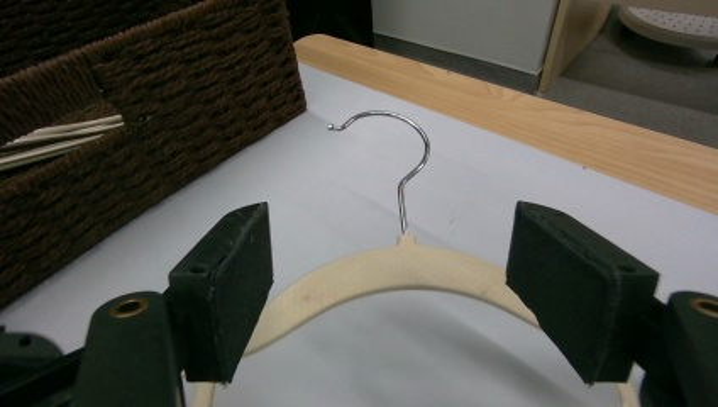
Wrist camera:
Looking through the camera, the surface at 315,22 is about 125.2 cm away.
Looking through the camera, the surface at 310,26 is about 124.7 cm away.
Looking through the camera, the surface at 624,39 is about 149.9 cm away.
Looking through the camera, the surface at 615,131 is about 31.2 cm away.
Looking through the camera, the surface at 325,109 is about 35.5 cm away.
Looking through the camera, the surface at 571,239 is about 7.8 cm away.
